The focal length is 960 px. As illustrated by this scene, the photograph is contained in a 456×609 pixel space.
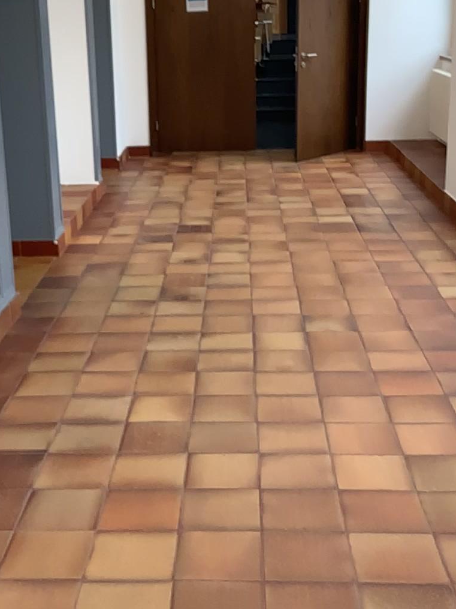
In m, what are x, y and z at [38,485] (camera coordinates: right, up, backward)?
(-0.62, -0.58, -3.14)

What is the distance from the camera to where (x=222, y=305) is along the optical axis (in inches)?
191

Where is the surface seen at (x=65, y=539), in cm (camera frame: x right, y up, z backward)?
(-47, -68, -283)

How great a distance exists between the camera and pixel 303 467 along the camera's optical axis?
324 cm

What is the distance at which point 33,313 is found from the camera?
187 inches

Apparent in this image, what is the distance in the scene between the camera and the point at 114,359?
4.19 m

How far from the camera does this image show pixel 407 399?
3738 millimetres

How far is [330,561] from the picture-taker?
272 cm

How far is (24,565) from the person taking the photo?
2697mm

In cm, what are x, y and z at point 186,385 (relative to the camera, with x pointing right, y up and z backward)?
(-17, -33, -390)

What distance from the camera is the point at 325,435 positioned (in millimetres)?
3459

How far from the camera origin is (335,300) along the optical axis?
486 cm
